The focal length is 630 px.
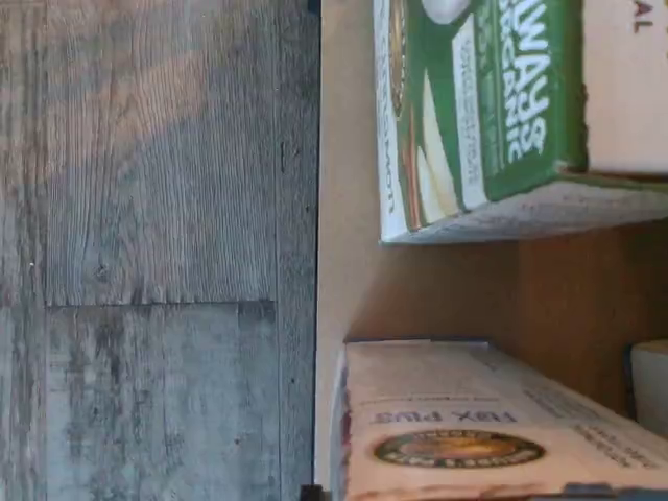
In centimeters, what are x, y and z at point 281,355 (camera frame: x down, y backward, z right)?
(5.5, -36.8, -3.6)

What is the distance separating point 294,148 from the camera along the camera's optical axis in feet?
1.222

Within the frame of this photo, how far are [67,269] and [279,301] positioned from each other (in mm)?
123

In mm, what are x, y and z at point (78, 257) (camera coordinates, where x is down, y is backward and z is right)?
(-3, -367, -153)

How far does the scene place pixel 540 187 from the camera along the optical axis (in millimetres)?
100

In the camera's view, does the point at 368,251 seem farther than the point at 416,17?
Yes

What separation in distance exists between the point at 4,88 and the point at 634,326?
366mm

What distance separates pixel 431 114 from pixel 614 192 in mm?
73

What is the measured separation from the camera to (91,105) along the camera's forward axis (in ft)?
1.215

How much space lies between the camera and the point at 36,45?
37.1 centimetres

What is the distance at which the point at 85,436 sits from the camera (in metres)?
0.363

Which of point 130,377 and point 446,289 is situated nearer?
point 446,289

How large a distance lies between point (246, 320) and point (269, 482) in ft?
0.309

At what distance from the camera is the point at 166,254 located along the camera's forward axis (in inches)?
14.50

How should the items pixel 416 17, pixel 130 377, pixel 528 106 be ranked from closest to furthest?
pixel 528 106
pixel 416 17
pixel 130 377

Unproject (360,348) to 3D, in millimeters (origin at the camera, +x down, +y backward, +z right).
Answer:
(38, -276, 8)

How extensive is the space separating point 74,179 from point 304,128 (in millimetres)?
137

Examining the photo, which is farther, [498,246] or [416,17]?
[498,246]

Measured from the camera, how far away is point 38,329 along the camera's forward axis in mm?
365

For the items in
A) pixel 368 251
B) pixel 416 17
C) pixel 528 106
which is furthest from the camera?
pixel 368 251

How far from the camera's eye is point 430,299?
0.292m

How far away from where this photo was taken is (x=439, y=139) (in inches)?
6.11

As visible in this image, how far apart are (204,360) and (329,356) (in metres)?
0.106
